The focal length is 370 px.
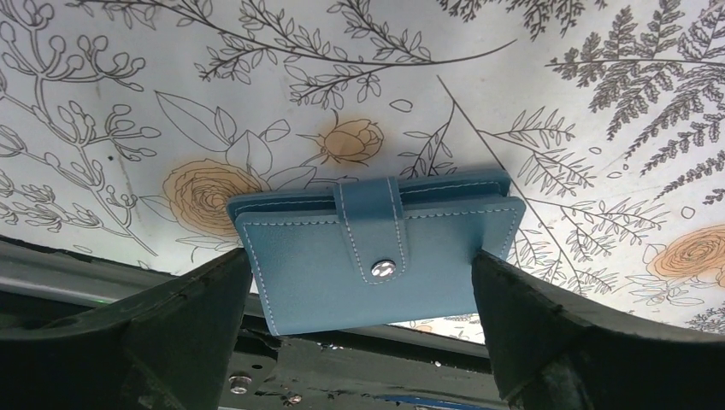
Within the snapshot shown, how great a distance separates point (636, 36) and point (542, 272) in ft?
0.36

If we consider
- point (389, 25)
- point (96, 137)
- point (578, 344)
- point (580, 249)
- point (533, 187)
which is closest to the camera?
point (578, 344)

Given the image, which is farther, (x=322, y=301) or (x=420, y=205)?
(x=322, y=301)

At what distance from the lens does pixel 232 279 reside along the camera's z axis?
126 millimetres

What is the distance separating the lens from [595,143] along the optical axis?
12.5 cm

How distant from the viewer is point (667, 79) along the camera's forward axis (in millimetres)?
109

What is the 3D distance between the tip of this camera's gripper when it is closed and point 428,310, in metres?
0.04

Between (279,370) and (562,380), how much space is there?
195 mm

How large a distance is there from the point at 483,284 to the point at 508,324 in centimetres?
2.5

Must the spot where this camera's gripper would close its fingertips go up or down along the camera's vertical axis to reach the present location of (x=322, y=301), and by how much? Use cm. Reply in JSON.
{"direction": "down", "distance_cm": 2.0}

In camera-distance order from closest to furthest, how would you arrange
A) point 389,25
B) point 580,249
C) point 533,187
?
point 389,25
point 533,187
point 580,249

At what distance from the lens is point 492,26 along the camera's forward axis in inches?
3.84

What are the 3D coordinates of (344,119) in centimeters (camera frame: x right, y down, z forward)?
(-0.6, -2.8, 11.5)

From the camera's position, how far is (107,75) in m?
0.10

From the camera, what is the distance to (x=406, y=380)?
262mm

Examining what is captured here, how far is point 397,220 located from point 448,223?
20mm

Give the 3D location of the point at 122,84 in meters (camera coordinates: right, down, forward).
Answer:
(-0.070, -0.036, 0.105)

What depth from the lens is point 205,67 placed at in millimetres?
102

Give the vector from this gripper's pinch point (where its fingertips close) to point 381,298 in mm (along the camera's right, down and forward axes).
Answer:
(10, 20, 9)

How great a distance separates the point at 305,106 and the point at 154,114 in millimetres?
47

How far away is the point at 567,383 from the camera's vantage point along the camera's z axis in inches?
3.04

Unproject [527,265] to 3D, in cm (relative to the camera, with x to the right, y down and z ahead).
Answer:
(7.7, 2.7, 17.2)

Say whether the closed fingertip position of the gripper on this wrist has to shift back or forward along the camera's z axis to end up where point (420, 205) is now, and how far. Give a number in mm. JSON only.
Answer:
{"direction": "back", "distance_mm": 19}

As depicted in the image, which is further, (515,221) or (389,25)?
(515,221)

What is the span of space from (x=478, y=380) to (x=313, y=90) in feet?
0.81

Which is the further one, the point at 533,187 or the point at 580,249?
the point at 580,249

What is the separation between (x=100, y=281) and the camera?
17.0 centimetres
